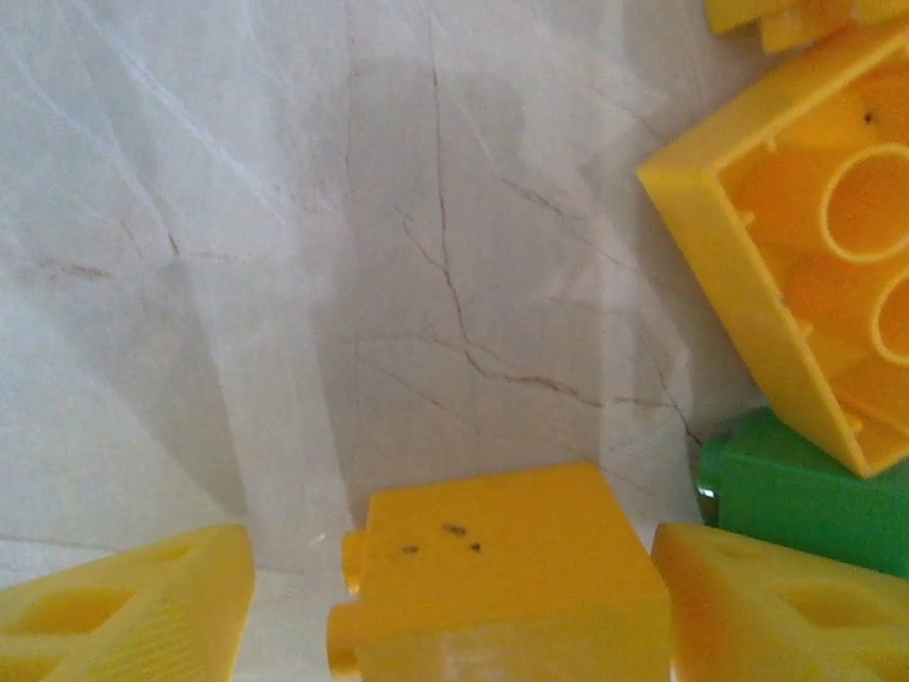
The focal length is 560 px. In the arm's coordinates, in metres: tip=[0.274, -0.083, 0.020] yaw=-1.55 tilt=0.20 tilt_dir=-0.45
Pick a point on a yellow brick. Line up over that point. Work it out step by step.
Yellow brick: pixel (513, 576)
Spot straight below the gripper: (451, 553)
Gap right in the picture ≈ 0.006 m
Gap up in the picture ≈ 0.010 m (as if seen from straight overhead; perspective puts the point's pixel below the landing spot)
Picture right, in the arm's axes = (cos(yaw), sin(yaw)) = (cos(-1.55), sin(-1.55)) = (0.021, -1.000)
Picture up, in the arm's axes = (-sin(yaw), cos(yaw)) = (1.000, 0.021)
Move = gap right × picture right + gap up × picture up = 0.006 × (0.021, -1.000) + 0.010 × (1.000, 0.021) = (0.010, -0.006) m
Target = tip + move = (0.274, -0.083) + (0.010, -0.006) = (0.284, -0.089) m
Distance to move = √(0.010² + (-0.006)²) = 0.012 m
Lined up before moving (within 0.02 m)? 0.012 < 0.02, so yes
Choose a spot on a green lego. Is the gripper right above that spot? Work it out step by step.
Green lego: pixel (771, 486)
Spot straight below the gripper: (451, 553)
Gap right in the picture ≈ 0.045 m
Gap up in the picture ≈ 0.016 m
Picture right, in the arm's axes = (cos(yaw), sin(yaw)) = (cos(-1.55), sin(-1.55)) = (0.021, -1.000)
Picture up, in the arm's axes = (-sin(yaw), cos(yaw)) = (1.000, 0.021)
Move = gap right × picture right + gap up × picture up = 0.045 × (0.021, -1.000) + 0.016 × (1.000, 0.021) = (0.017, -0.045) m
Target = tip + move = (0.274, -0.083) + (0.017, -0.045) = (0.291, -0.128) m
Distance to move = √(0.017² + (-0.045)²) = 0.048 m
Lined up (within 0.02 m)? 0.048 ≥ 0.02, so no
